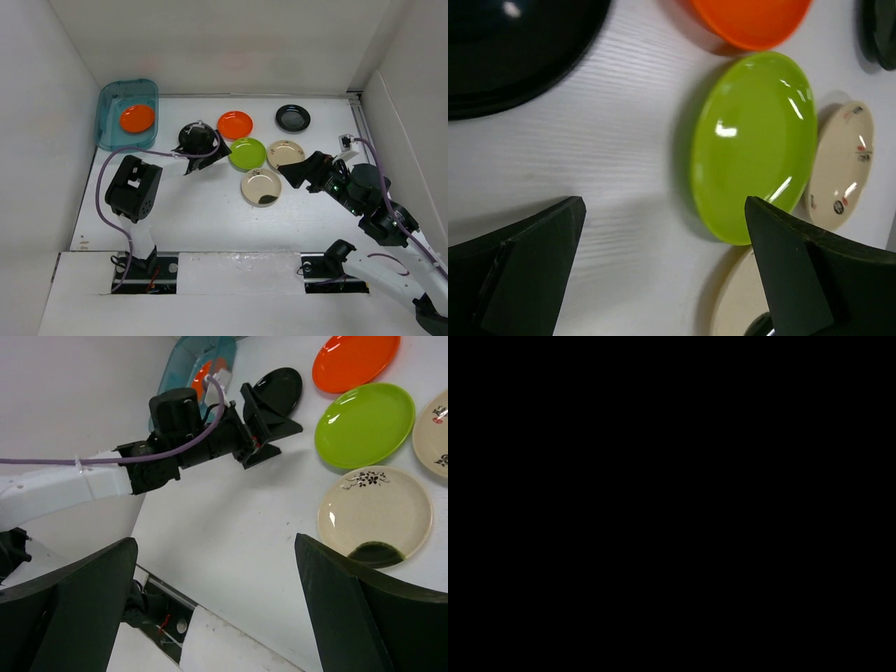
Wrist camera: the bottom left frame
**Question:** How far from the point at (408, 414) is the bin near (186, 357)? Use metres.
**Answer:** 0.726

**Question:** Which is the far one, the point at (106, 501) or the point at (408, 414)?
**Answer:** point at (106, 501)

**Question:** For this image, is the bin near (186, 357) less than 1.7 meters away from the camera? Write 1 for yes and 0 for no.
**Answer:** 1

**Question:** Which one is closer to the lens, the point at (326, 467) or the point at (324, 579), in this image?
**Answer:** point at (324, 579)

**Question:** How far is the point at (22, 636) from me, looking through this camera? Use metres.
**Answer:** 0.066

